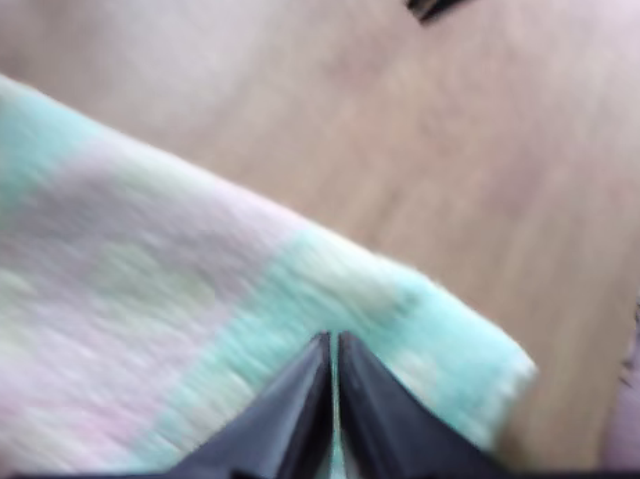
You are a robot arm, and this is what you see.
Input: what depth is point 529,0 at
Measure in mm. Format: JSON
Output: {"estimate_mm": 324}
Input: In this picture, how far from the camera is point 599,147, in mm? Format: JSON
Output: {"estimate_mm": 267}
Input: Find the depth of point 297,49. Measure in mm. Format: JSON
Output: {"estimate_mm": 284}
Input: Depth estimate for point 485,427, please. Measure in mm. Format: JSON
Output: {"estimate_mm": 173}
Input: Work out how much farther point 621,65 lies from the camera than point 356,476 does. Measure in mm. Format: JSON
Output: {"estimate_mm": 195}
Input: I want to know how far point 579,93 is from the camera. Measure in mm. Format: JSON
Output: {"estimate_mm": 286}
